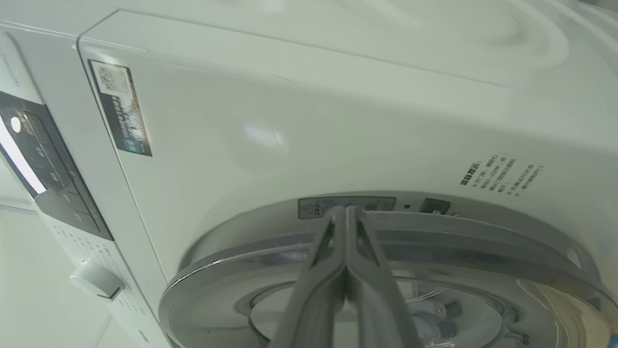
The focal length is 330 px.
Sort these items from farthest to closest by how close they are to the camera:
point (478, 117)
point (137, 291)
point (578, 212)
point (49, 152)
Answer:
point (137, 291) > point (49, 152) > point (578, 212) > point (478, 117)

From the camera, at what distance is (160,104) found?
0.222m

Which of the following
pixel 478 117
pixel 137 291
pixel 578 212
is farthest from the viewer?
pixel 137 291

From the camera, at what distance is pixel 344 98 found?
192 millimetres

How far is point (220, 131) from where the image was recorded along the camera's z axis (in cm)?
22.5

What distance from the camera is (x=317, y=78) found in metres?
0.195

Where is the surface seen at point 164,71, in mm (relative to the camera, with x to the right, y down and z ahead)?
(-84, -59, 206)

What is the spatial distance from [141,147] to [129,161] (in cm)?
2.0

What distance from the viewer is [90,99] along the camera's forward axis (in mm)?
228

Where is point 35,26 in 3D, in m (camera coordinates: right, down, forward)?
(-0.158, -0.085, 0.208)

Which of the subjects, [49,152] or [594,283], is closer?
[594,283]

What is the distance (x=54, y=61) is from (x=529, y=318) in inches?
15.44

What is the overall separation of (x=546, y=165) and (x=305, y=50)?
165mm

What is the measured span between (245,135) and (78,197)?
185 millimetres

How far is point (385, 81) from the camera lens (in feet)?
0.658

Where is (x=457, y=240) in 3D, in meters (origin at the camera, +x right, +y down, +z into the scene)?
(0.093, 0.041, 0.200)

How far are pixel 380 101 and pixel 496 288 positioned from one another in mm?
157

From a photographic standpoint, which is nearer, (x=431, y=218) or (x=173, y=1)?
(x=431, y=218)

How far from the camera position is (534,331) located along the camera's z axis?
27.7 cm

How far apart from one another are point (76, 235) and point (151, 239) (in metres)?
0.094

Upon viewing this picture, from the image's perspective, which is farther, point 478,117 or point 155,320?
point 155,320

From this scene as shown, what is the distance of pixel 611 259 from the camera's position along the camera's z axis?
249mm

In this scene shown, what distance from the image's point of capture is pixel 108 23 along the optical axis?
0.218 m
